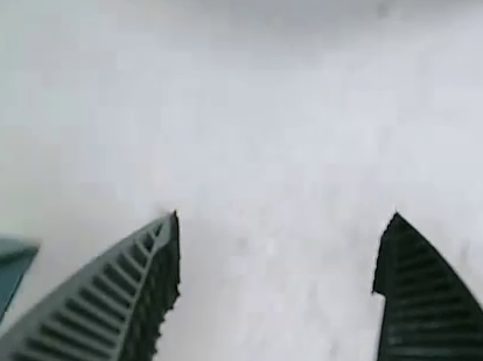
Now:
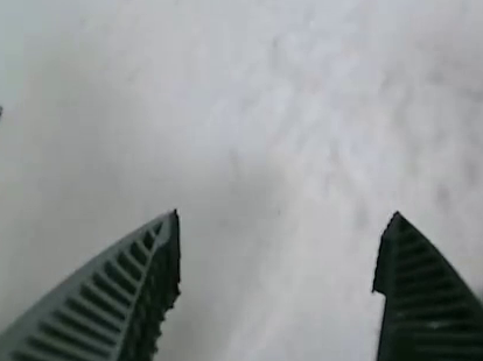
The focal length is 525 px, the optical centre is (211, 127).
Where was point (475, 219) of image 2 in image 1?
hidden
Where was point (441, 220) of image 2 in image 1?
hidden
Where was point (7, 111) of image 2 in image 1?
[44, 246]
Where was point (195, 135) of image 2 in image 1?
[196, 270]
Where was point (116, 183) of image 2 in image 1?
hidden
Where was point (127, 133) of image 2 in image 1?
hidden
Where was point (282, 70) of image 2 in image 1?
[266, 219]
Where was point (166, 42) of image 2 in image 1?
[175, 194]
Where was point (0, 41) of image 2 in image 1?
[42, 188]
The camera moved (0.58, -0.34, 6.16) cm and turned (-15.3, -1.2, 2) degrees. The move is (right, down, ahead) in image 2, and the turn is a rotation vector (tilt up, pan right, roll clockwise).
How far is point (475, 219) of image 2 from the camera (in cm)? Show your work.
Same point in image 1: hidden, so can't triangulate
Estimated depth ≈ 17.6 cm
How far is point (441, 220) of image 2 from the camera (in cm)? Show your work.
Same point in image 1: hidden, so can't triangulate
Estimated depth ≈ 17.8 cm
